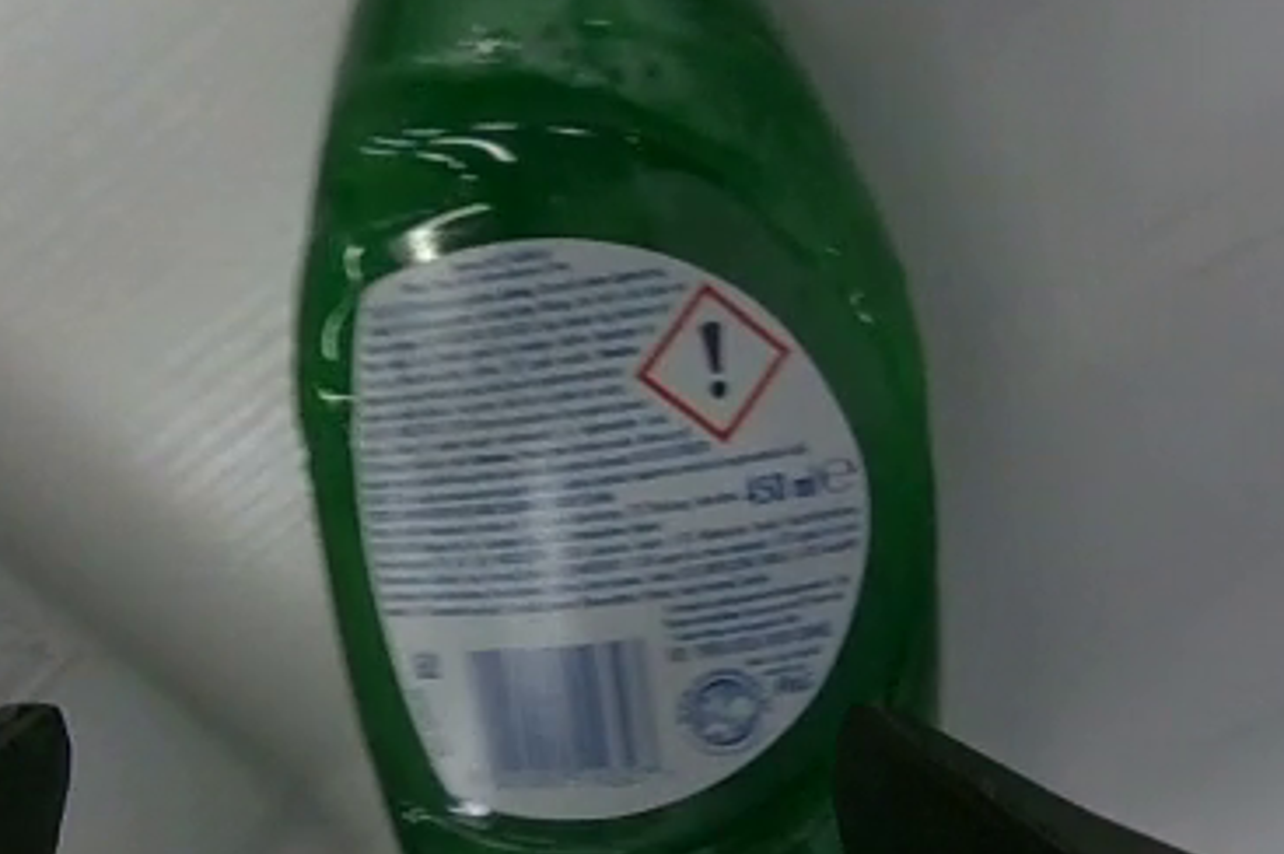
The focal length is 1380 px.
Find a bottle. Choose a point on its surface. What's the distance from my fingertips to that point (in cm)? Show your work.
Where the fingertips would meet: pixel (442, 733), depth ≈ 14.9 cm
Bottle: pixel (610, 383), depth ≈ 18.7 cm
Ahead = object depth - fingertip depth = 18.7 - 14.9 = 3.8 cm
Right of the fingertips ≈ 2.2 cm
Down from the fingertips ≈ -4.3 cm
Straight-line distance = √(ahead² + right² + down²) = √(3.8² + 2.2² + (-4.3)²) = 6.1 cm
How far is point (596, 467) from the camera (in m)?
0.190
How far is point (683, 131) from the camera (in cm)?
17.5
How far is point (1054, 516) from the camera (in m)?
0.227
